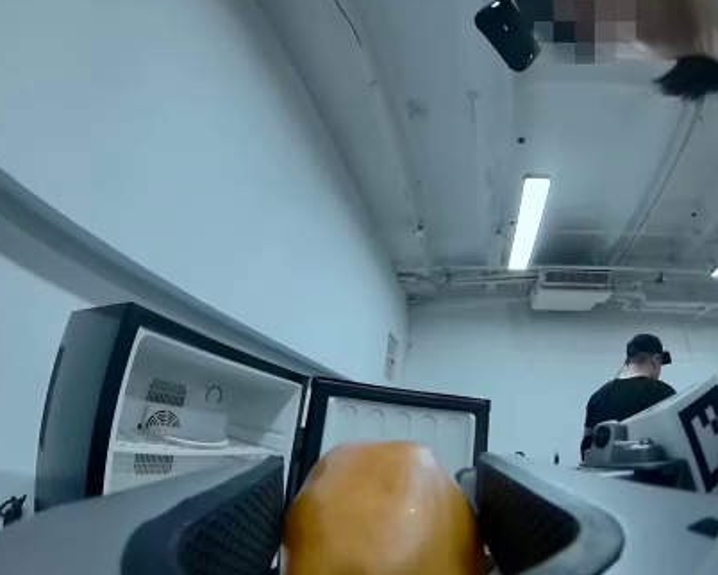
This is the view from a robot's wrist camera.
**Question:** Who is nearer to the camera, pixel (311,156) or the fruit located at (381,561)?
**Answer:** the fruit located at (381,561)

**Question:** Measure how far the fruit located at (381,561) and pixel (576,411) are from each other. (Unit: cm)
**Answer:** approx. 367.7cm

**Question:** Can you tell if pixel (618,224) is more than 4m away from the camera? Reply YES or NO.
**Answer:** NO

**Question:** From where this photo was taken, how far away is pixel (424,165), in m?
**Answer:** approx. 2.300m

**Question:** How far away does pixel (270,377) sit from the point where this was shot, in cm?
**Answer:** approx. 49.2cm

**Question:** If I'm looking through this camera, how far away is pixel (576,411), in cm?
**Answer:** approx. 237.9cm

